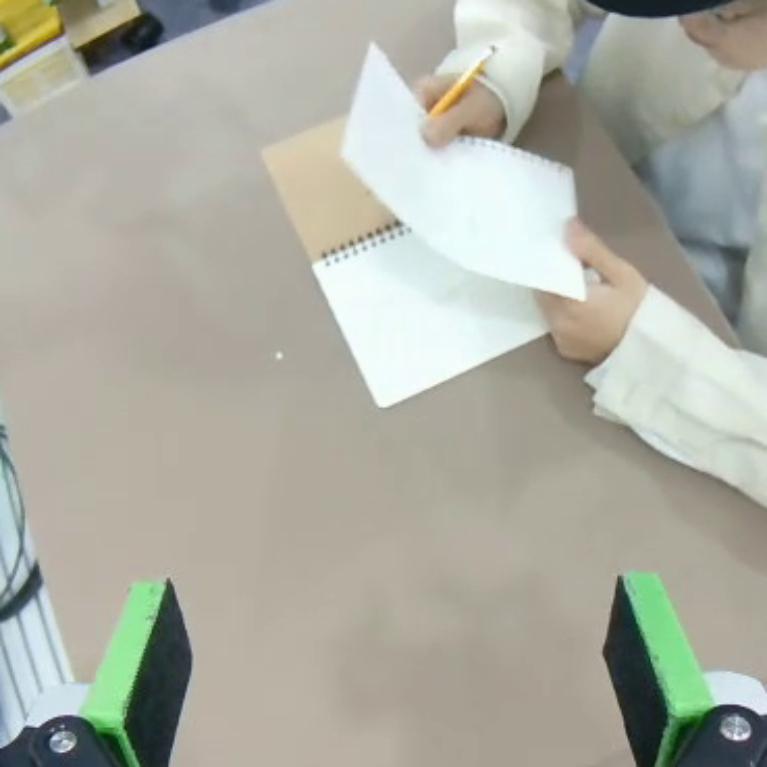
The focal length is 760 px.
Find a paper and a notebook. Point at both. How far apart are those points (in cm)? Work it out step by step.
Paper: at (487, 202), depth ≈ 54.7 cm
Notebook: at (412, 304), depth ≈ 60.1 cm
Offset across the image ≈ 9.0 cm
Depth offset = 60.1 - 54.7 = 5.4 cm
Straight-line distance = √(offset across the image² + depth offset²) = √(9.0² + 5.4²) = 10.5 cm
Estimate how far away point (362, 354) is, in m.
0.59
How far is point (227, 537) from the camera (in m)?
0.55
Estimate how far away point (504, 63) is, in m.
0.60
